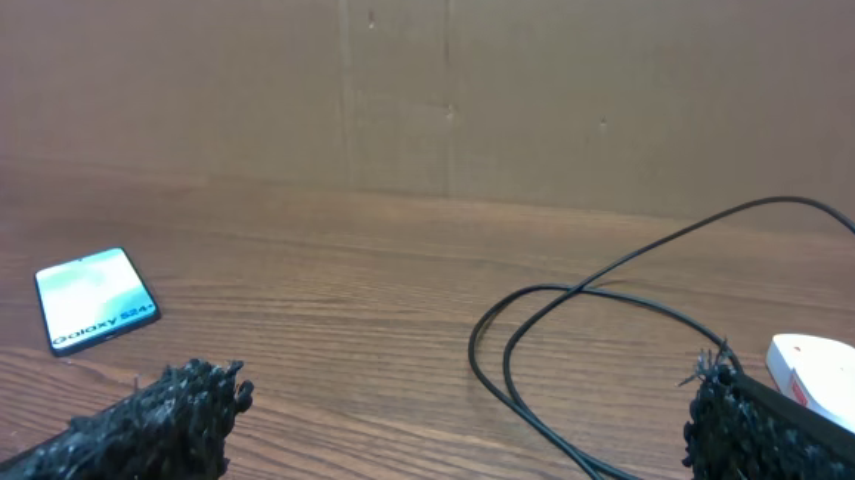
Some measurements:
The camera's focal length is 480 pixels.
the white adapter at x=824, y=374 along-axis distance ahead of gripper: 6 inches
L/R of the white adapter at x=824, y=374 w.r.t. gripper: right
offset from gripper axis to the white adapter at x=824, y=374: 8 inches right and 5 inches down
